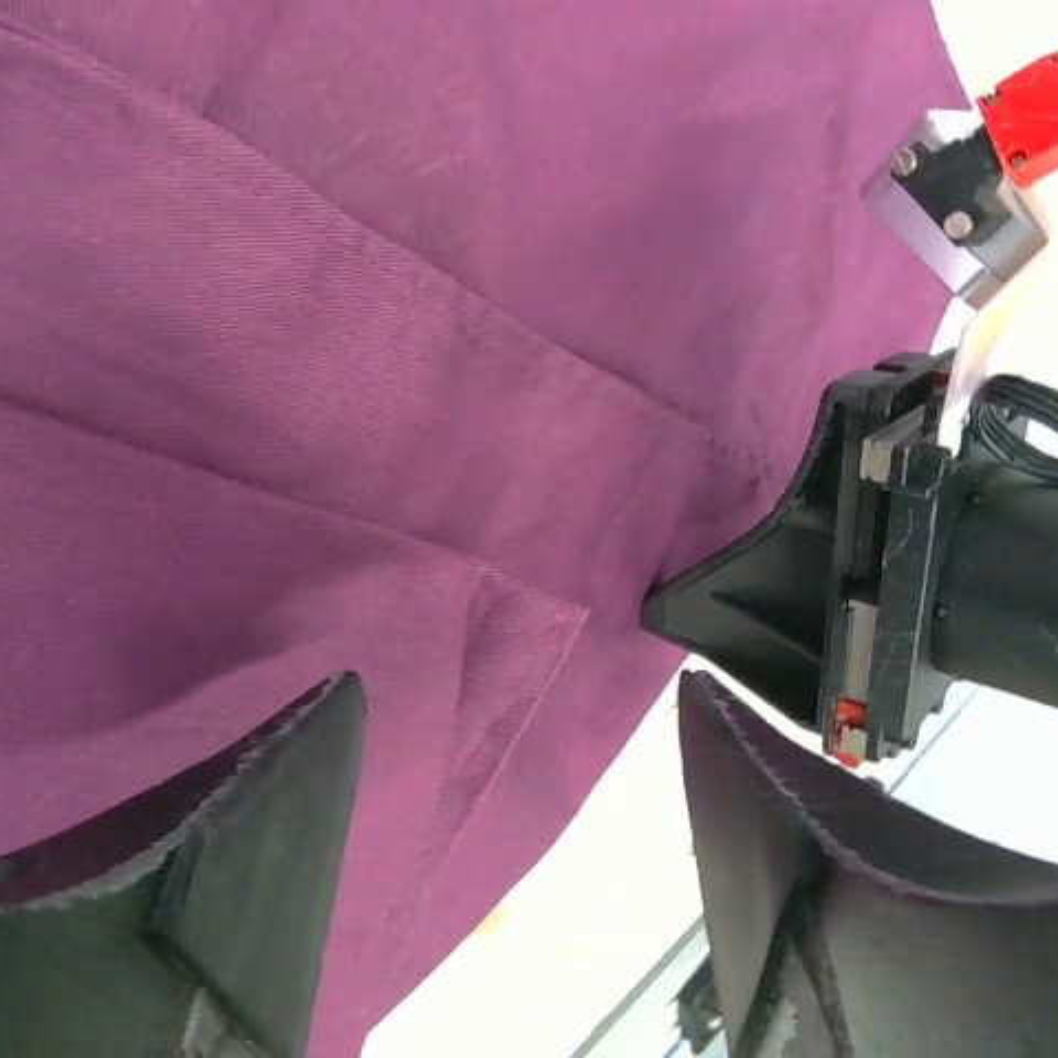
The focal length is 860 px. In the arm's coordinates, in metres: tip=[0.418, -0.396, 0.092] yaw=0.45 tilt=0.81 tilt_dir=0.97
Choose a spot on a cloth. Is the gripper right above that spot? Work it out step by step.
Cloth: at (303, 340)
Going straight down, the gripper lands at: (348, 557)
Error right in the picture ~ -0.003 m
Error up in the picture ~ 0.047 m
Picture right, in the arm's axes = (cos(yaw), sin(yaw)) = (cos(0.45), sin(0.45)) = (0.900, 0.435)
Picture up, in the arm's axes = (-sin(yaw), cos(yaw)) = (-0.435, 0.900)
Move = error right * picture right + error up * picture up = -0.003 * (0.900, 0.435) + 0.047 * (-0.435, 0.900) = (-0.023, 0.041) m
New position = tip + move = (0.418, -0.396) + (-0.023, 0.041) = (0.395, -0.355) m
Length of the move = sqrt((-0.023)**2 + 0.041**2) = 0.047 m
Lined up (within 0.02 m)? 0.047 >= 0.02, so no
